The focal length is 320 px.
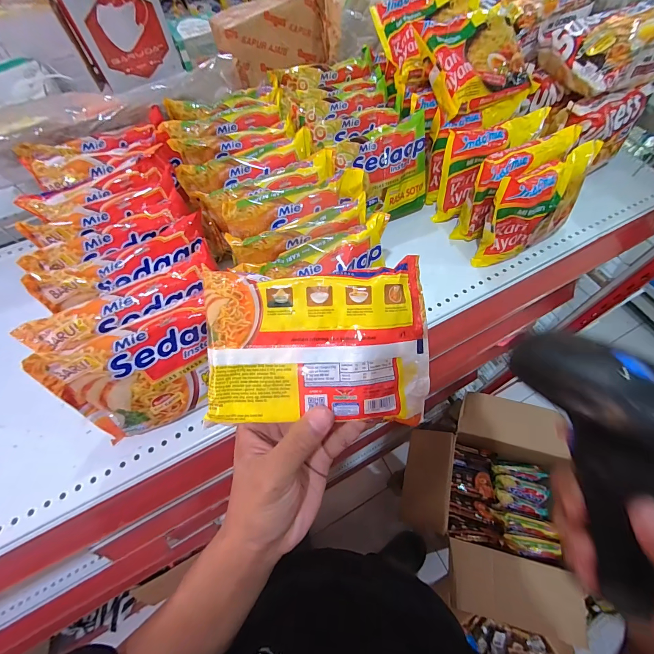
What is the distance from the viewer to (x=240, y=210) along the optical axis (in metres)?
0.31

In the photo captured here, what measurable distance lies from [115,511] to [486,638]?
1.13 meters

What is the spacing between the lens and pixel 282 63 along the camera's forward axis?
1.518ft

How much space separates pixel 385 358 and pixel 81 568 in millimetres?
724

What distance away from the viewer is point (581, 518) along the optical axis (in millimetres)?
193

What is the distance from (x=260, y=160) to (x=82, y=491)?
362 millimetres

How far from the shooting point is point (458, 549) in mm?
697

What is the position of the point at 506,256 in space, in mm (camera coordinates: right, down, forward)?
(216, -84, 375)

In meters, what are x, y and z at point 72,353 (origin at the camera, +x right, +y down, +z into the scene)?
(-0.187, 0.019, 0.246)

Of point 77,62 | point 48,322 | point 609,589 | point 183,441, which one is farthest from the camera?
point 77,62

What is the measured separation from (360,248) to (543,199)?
0.668ft

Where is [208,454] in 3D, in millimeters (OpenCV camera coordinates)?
(-112, 121, 313)

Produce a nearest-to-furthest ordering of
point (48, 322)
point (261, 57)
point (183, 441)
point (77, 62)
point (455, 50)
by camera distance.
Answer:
point (48, 322) < point (183, 441) < point (455, 50) < point (261, 57) < point (77, 62)

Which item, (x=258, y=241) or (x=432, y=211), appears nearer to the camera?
(x=258, y=241)

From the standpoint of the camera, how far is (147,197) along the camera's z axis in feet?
1.05

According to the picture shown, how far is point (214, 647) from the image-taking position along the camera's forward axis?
25.1cm

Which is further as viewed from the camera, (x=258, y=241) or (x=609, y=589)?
(x=258, y=241)

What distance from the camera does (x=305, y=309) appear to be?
0.21m

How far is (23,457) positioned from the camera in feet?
1.00

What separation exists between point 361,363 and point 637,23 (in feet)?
1.71

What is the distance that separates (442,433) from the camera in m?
0.83

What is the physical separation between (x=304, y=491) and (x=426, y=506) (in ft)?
2.17
